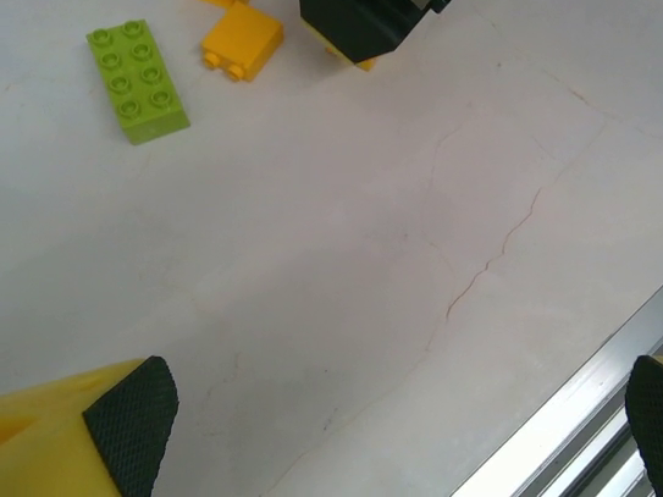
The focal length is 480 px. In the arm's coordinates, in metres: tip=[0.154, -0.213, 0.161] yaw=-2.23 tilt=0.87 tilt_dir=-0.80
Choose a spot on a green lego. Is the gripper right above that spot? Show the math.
Green lego: at (137, 79)
Spot straight below the gripper: (347, 398)
Error right in the picture ≈ -0.117 m
Error up in the picture ≈ 0.155 m
Picture right, in the arm's axes = (cos(yaw), sin(yaw)) = (cos(-2.23), sin(-2.23)) = (-0.612, -0.790)
Picture up, in the arm's axes = (-sin(yaw), cos(yaw)) = (0.790, -0.612)
Move = error right × picture right + error up × picture up = -0.117 × (-0.612, -0.790) + 0.155 × (0.790, -0.612) = (0.194, -0.002) m
Goal = tip + move = (0.154, -0.213) + (0.194, -0.002) = (0.348, -0.215) m
Distance to move = √(0.194² + (-0.002)²) = 0.194 m
Lined up (within 0.02 m)? 0.194 ≥ 0.02, so no
